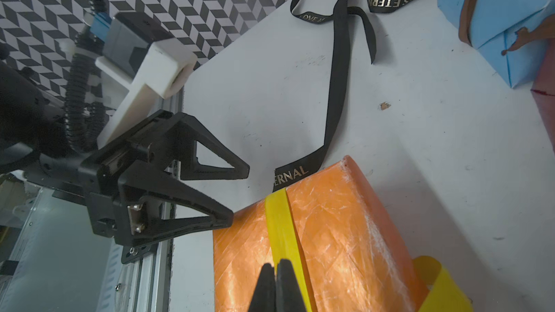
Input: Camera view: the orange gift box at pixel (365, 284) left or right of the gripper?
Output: Right
